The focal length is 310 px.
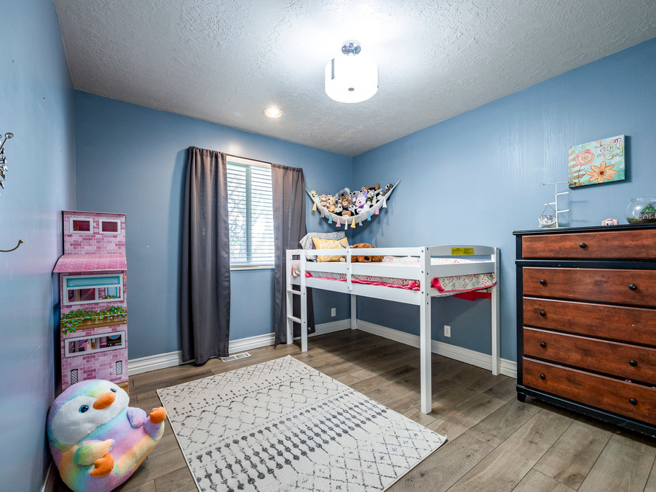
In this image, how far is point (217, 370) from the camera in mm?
2804

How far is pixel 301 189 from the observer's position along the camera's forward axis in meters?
3.76

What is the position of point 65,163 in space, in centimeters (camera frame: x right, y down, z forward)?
(-171, -54, 211)

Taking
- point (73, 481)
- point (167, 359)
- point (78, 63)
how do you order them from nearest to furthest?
point (73, 481) → point (78, 63) → point (167, 359)

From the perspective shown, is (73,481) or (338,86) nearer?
(73,481)

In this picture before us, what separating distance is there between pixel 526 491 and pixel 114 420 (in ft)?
6.18

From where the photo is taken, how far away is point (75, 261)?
1.77 m

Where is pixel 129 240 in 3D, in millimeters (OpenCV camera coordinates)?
(-1723, -44, 2789)

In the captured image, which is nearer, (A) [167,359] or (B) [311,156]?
(A) [167,359]

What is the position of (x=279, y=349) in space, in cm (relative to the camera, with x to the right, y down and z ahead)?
(-52, 111, 335)

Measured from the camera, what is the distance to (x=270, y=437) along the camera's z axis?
178 centimetres

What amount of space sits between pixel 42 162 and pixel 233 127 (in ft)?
6.73

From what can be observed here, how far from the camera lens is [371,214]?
387 cm

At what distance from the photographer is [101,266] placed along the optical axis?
5.71 feet

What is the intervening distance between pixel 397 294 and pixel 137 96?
2.69m

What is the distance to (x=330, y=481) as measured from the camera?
4.66 feet

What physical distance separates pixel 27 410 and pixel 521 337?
258 centimetres

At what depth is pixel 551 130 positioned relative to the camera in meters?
2.28

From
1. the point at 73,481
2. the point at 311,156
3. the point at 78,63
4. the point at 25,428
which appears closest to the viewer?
the point at 25,428

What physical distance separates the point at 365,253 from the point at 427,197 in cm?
111

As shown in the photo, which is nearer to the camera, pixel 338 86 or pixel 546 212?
pixel 338 86

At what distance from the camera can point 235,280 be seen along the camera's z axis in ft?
10.9

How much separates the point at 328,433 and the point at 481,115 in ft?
9.25
